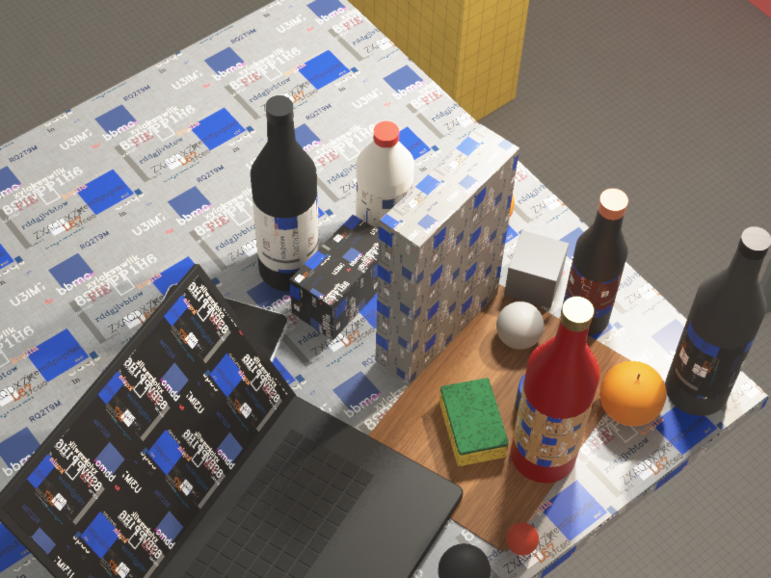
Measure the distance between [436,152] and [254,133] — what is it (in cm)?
24.3

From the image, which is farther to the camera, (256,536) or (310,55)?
(310,55)

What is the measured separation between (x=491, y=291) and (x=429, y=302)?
0.180m

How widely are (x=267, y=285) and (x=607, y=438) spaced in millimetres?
455

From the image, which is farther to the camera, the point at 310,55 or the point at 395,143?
the point at 310,55

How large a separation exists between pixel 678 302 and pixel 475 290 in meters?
1.201

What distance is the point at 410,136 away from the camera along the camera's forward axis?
75.32 inches

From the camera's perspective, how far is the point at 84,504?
1468 millimetres

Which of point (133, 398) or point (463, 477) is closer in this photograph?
point (133, 398)

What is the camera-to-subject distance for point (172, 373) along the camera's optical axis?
1540 mm

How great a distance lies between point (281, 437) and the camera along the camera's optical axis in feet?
5.376

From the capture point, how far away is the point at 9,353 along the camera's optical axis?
1711mm

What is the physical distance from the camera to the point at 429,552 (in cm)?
157.9

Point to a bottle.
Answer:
(283, 198)

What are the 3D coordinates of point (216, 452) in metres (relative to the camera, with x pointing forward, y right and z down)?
(1.589, -0.187, 0.181)

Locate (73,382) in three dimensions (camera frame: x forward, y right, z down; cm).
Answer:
(169.0, -36.7, 11.1)

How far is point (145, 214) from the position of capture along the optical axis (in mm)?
1831

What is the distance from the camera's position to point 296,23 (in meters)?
2.025
